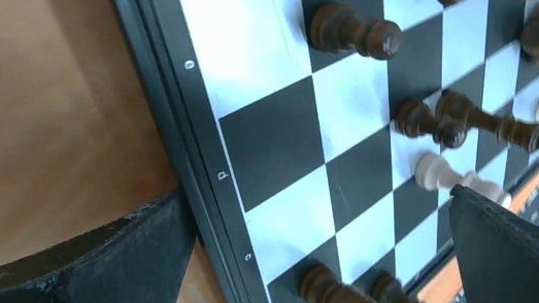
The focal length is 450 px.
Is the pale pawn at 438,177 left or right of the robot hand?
Right
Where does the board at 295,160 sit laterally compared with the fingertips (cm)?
1.0 centimeters to the left
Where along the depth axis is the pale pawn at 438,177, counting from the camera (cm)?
Roughly 20.9 centimeters
